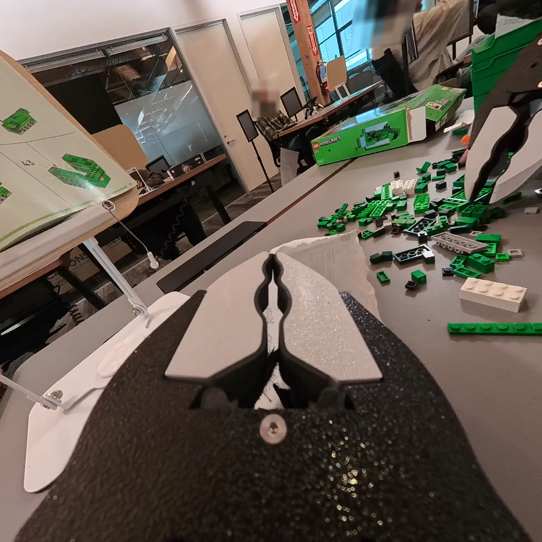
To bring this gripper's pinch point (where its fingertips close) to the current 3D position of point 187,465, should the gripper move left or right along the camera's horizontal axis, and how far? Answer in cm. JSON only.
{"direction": "left", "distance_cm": 1.7}

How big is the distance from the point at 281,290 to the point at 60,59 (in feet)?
13.929

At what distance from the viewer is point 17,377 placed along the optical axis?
38.9 cm

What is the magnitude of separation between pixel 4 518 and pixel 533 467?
366 mm

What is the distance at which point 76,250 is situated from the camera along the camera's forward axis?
125.93 inches

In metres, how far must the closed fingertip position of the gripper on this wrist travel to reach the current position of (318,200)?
0.381

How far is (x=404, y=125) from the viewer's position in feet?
1.678

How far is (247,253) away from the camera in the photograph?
0.416 meters

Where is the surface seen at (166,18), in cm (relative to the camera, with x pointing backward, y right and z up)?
(-308.5, -141.1, 342.6)

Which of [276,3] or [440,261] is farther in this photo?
[276,3]

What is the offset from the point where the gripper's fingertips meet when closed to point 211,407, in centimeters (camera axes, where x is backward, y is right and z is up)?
(8.8, -1.5, -4.3)

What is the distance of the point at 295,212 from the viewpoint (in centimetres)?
48.4

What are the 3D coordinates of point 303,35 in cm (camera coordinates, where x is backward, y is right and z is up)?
(-294.6, 42.6, 304.5)

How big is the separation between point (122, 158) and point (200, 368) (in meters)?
1.684

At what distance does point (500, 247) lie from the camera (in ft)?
0.672

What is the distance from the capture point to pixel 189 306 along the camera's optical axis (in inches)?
3.43

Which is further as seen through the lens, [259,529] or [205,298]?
[205,298]

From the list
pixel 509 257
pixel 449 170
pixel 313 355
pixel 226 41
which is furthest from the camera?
pixel 226 41

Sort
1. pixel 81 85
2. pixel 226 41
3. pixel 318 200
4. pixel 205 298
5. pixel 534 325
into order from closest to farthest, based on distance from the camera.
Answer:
pixel 205 298
pixel 534 325
pixel 318 200
pixel 81 85
pixel 226 41

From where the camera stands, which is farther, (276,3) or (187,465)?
(276,3)

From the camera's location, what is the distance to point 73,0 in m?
2.543

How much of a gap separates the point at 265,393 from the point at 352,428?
5.86 inches

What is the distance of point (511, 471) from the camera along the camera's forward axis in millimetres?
104

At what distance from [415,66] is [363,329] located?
218.0cm

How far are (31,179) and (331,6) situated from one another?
7.269 metres

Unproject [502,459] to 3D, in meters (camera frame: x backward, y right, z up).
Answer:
(-0.108, 0.110, -0.090)

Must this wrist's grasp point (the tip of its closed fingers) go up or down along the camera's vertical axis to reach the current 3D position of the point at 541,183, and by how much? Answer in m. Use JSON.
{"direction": "up", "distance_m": 0.087}
